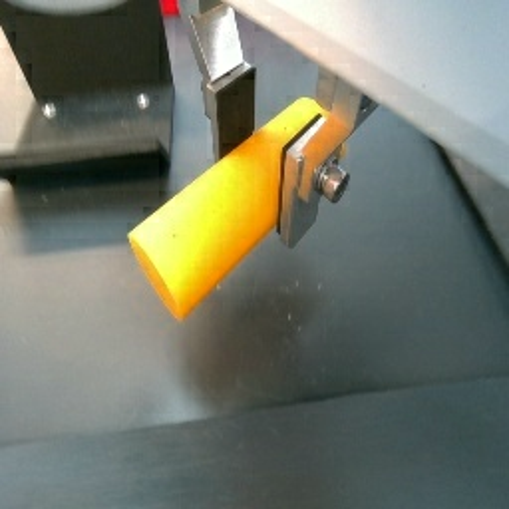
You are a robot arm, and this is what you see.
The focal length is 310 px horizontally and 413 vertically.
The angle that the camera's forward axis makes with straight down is 36 deg.
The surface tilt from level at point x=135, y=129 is 1 deg.
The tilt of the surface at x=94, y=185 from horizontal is 0 deg.
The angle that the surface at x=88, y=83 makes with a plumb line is 1 deg.
